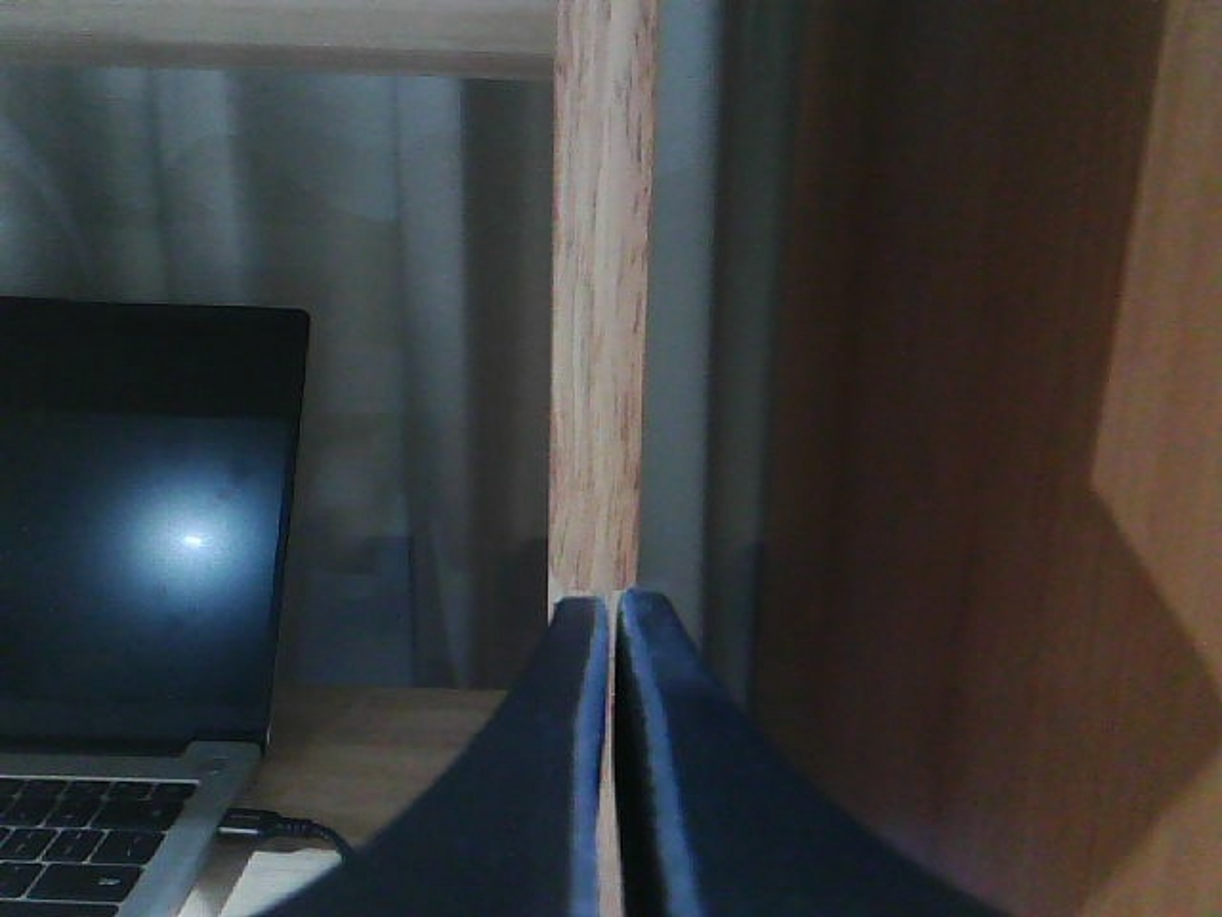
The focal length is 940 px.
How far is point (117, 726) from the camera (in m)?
0.442
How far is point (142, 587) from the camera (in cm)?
45.7
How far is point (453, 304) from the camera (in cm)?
58.7
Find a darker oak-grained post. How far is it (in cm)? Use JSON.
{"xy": [600, 287], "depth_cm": 18.1}
